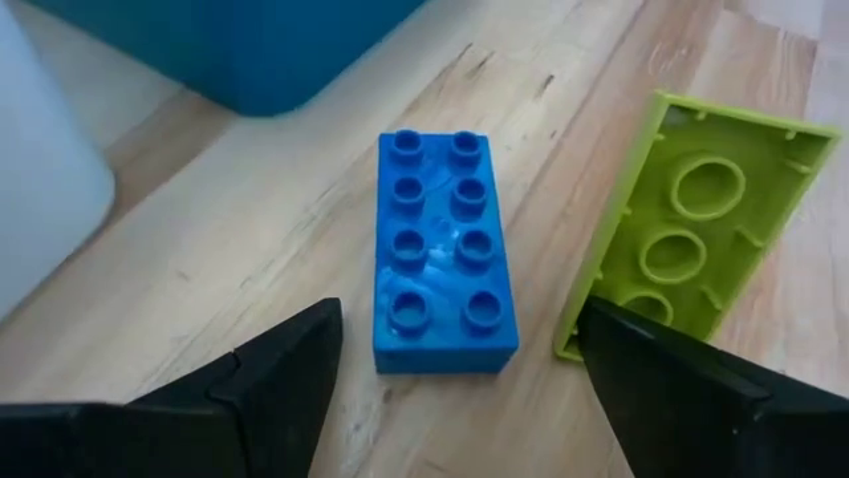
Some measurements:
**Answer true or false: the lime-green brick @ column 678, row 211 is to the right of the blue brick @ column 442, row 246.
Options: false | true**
true

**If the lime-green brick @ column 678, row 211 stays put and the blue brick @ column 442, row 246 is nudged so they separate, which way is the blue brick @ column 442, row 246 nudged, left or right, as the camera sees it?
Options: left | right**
left

